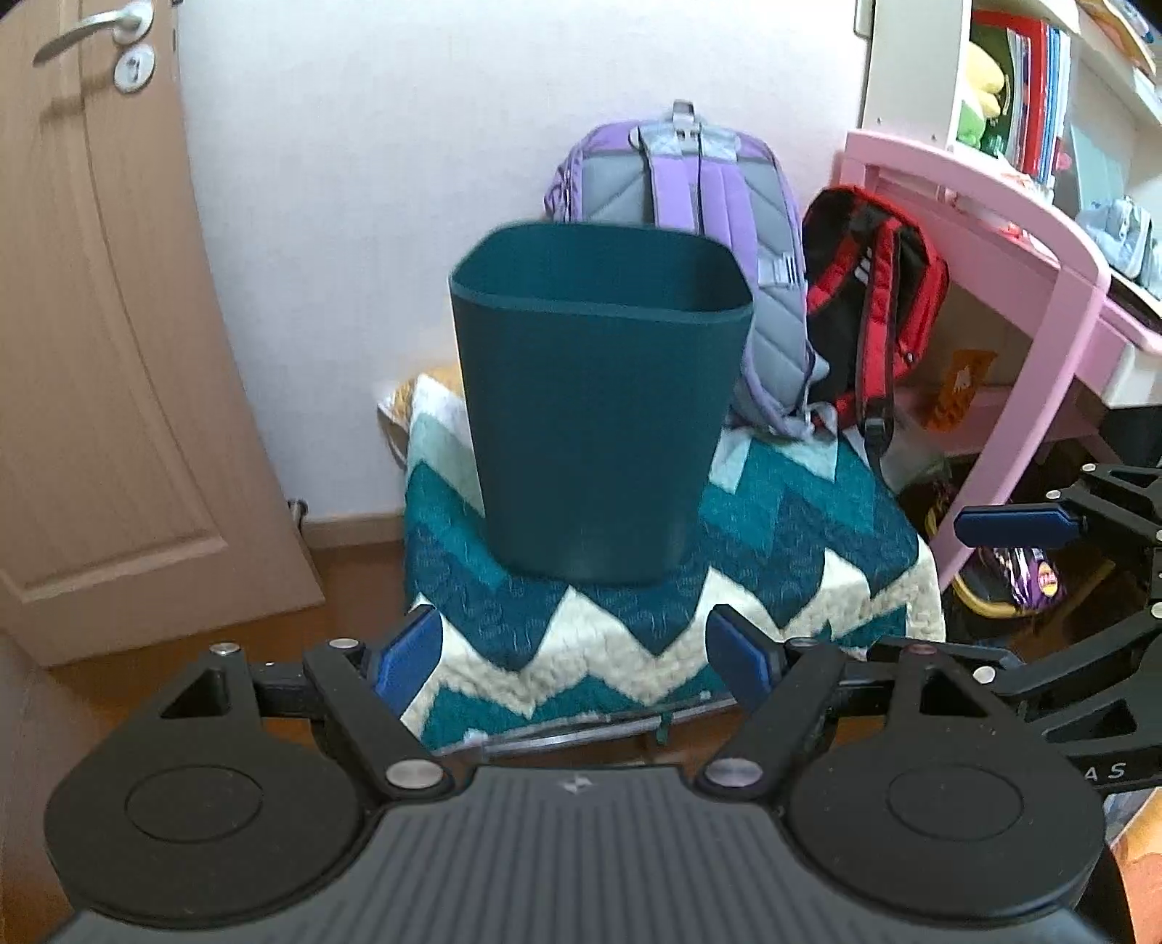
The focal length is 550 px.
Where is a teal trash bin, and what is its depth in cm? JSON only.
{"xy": [595, 407], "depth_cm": 37.6}
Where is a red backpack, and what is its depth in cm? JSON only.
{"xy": [871, 290], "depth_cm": 63.7}
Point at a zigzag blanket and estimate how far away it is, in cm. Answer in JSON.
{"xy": [653, 632], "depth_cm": 50.3}
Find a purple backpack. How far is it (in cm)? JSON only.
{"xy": [697, 189], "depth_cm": 60.6}
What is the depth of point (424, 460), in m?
0.662
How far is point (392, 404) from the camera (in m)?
0.834
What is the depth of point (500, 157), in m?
0.640
